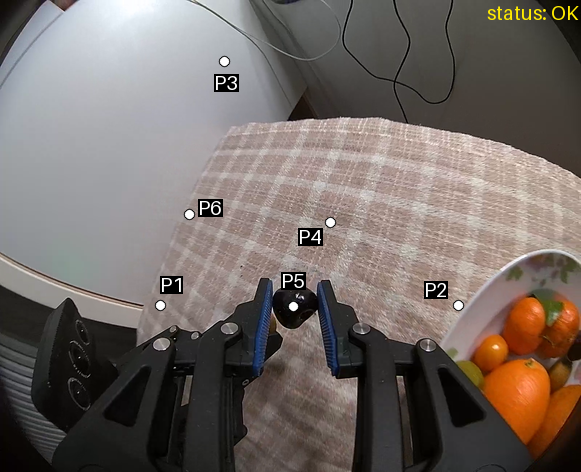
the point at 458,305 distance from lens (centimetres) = 12.1
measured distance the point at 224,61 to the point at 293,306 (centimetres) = 41.9
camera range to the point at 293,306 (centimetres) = 11.9
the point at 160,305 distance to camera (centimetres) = 26.3
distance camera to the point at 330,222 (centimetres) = 19.5
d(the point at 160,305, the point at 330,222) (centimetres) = 25.6
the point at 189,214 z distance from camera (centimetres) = 30.0
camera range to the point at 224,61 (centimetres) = 31.1
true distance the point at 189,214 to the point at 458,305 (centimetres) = 33.1
